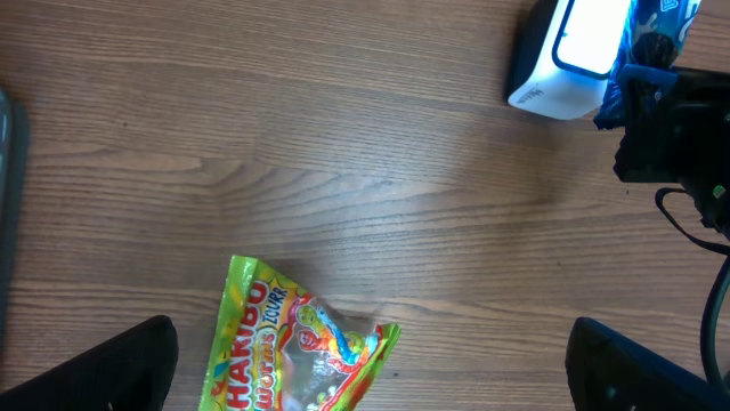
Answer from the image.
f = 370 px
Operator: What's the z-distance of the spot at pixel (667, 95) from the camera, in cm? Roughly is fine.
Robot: The camera is 25 centimeters from the spot at pixel (667, 95).
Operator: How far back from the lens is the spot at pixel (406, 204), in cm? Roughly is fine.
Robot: That's 38 centimeters.
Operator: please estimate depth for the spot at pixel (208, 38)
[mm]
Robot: Close to 354 millimeters.
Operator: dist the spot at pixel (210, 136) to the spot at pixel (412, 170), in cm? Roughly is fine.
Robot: That's roughly 20 centimeters.
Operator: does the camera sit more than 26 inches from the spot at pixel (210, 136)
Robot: nope
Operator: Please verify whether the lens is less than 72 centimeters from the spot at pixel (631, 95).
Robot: yep
